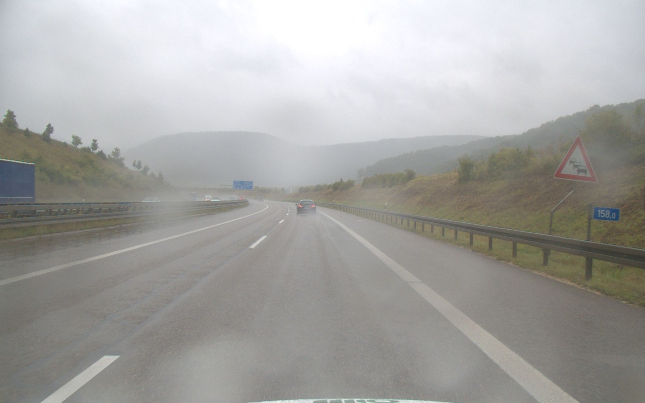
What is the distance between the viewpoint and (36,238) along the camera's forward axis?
19.9 metres

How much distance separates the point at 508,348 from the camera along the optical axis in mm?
5750

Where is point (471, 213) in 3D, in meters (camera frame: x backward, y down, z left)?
(-33.37, 0.88, -8.84)

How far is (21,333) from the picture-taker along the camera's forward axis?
616 centimetres

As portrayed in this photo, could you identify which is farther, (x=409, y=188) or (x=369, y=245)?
(x=409, y=188)

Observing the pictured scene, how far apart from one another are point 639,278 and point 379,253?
6.62 meters

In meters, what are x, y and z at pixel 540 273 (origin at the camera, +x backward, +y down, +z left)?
(-11.79, 1.57, -4.63)

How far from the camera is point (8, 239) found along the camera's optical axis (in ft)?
60.3

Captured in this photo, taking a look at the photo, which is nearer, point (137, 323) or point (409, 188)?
point (137, 323)

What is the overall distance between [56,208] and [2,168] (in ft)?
68.4

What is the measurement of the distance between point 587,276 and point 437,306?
16.5 feet

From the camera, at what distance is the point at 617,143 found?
24069mm

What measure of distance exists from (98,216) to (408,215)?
90.9 feet

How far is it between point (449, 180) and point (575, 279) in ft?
140

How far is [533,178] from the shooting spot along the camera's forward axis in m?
13.3

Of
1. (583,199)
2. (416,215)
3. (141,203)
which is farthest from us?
(416,215)

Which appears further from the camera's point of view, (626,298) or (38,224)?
(38,224)

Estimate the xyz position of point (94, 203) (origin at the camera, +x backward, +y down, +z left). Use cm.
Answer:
(-3053, 26, 1311)

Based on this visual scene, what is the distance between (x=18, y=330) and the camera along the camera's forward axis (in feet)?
20.7

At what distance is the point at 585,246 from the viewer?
11.5m

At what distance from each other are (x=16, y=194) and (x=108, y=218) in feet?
59.5

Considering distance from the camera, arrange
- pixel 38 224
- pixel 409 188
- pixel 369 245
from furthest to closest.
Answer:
pixel 409 188, pixel 38 224, pixel 369 245

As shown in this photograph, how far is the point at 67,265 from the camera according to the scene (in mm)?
12465
